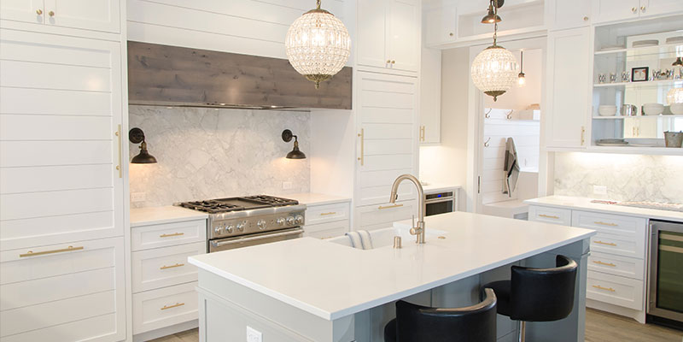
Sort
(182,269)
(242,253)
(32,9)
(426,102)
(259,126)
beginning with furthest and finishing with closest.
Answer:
(426,102), (259,126), (182,269), (32,9), (242,253)

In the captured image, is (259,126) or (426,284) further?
(259,126)

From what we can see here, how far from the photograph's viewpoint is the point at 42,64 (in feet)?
9.96

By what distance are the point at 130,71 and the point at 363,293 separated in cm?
241

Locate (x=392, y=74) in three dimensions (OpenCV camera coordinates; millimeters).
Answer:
(505, -955, 4984)

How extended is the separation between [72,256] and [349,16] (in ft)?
9.90

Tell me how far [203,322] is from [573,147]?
146 inches

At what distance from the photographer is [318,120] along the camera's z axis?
5035mm

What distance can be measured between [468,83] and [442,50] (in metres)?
0.54

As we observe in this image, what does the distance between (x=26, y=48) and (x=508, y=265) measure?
10.6ft

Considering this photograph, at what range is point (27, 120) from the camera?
3016 mm

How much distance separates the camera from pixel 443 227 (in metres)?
3.21

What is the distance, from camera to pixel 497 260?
2.40m

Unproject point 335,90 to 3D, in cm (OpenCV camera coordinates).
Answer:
(-5, -73, 453)

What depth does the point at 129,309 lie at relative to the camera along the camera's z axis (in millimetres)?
3432

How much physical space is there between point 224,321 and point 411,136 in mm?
3319

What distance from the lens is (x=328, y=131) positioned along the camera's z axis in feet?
16.2

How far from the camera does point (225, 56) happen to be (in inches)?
151

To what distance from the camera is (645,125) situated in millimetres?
4352

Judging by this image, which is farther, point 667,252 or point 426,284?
point 667,252

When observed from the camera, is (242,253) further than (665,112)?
No

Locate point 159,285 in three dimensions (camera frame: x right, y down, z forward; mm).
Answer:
(-1297, 811, 3566)

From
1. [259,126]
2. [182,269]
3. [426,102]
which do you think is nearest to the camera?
[182,269]
